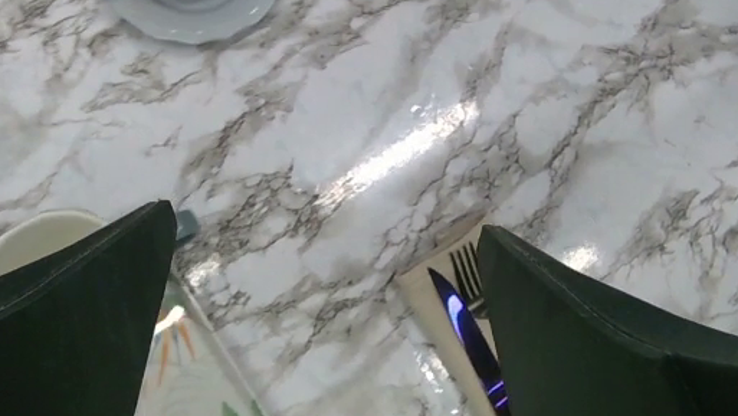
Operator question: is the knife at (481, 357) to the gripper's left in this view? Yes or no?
no

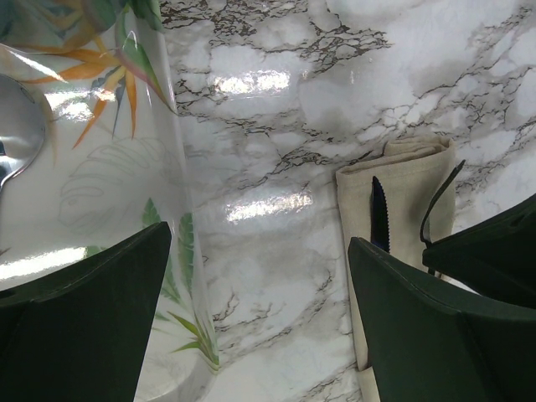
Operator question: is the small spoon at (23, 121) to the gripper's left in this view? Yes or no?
yes

